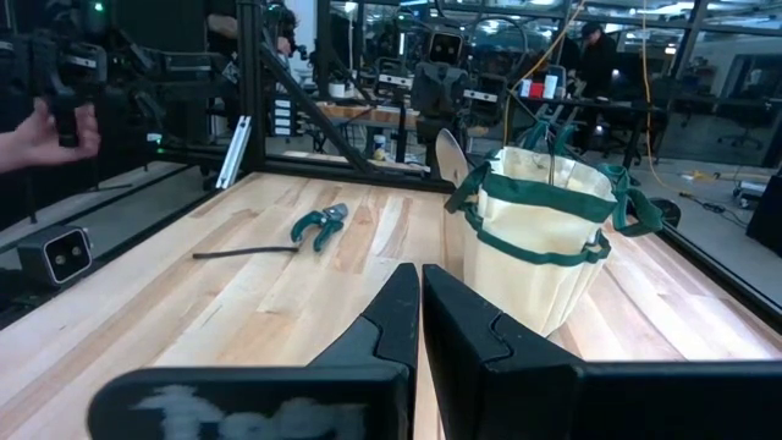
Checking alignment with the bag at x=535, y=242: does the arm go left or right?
right
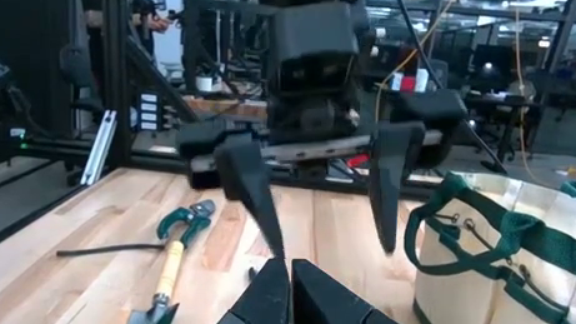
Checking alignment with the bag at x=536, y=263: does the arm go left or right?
right
